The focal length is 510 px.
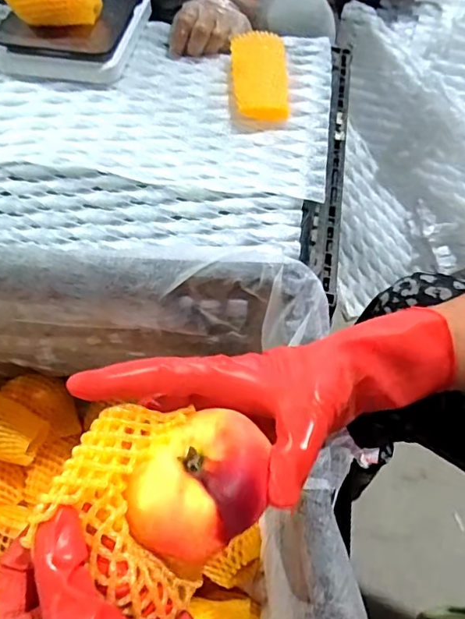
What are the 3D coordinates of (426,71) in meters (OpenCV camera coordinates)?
(0.371, -0.456, 0.957)

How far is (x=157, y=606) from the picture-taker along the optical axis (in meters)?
0.229

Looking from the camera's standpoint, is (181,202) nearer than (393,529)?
Yes

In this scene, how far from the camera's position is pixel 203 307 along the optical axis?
0.436 meters

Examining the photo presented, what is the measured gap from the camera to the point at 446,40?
37.54 inches

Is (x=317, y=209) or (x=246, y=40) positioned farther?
(x=246, y=40)

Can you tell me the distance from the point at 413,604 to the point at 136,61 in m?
0.833

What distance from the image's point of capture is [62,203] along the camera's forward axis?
0.518 meters

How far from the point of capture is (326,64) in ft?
2.052

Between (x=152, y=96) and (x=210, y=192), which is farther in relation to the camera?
(x=152, y=96)

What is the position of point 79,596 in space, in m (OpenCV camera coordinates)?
(-0.060, 0.112, 0.204)

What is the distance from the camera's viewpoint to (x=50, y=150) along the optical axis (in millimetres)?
542

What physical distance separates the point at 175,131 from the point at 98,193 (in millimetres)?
116

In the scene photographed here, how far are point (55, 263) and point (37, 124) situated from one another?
25.5 centimetres

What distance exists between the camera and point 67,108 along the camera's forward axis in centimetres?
58.1

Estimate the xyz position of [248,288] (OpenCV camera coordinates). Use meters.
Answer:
(0.013, -0.017, 0.407)

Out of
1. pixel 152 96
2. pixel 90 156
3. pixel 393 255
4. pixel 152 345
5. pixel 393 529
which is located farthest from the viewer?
pixel 393 255

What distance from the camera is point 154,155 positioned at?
21.39 inches

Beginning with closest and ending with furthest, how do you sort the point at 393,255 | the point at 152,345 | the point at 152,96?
the point at 152,345 < the point at 152,96 < the point at 393,255

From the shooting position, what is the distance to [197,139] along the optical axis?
55.6 centimetres

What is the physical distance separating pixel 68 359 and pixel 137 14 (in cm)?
45.9

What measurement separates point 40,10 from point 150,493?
0.574m

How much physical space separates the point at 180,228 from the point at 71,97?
231mm
